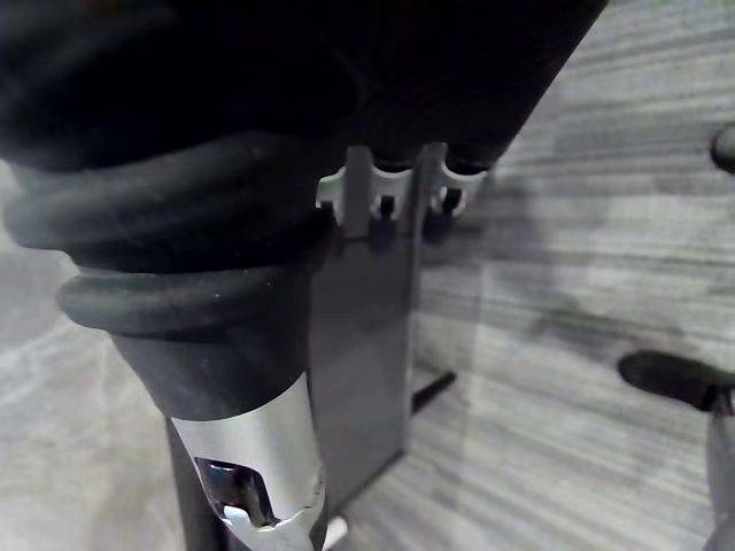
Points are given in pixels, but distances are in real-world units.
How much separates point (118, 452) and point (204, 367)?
28.5 cm

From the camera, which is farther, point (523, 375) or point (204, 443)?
point (523, 375)

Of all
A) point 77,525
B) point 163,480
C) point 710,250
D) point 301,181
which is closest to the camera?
point 301,181

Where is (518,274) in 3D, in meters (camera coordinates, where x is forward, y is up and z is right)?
(0.600, 0.021, 0.276)

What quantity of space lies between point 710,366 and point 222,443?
0.638m

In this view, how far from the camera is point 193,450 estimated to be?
71 millimetres

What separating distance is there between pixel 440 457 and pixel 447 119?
85.8cm

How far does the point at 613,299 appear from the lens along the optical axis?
51.6 cm

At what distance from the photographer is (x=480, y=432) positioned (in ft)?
2.356

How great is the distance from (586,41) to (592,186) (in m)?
0.198

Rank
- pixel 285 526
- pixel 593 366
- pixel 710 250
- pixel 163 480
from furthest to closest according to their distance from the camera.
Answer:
1. pixel 593 366
2. pixel 710 250
3. pixel 163 480
4. pixel 285 526

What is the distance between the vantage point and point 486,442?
0.712 meters

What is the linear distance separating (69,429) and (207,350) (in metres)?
0.269

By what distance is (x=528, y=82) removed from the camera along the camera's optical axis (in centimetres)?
7.5

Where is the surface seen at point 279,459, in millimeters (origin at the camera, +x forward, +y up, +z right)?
(74, -37, -17)

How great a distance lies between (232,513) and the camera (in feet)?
0.251

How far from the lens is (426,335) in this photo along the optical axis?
760 millimetres

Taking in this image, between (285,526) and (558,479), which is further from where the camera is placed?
(558,479)

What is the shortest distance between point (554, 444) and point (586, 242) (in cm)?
36.3

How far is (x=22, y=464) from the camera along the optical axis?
22.2cm

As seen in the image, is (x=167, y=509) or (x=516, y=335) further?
(x=516, y=335)

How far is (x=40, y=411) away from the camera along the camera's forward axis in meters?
0.225

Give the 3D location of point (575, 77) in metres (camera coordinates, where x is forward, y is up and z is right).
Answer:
(0.494, 0.301, 0.311)
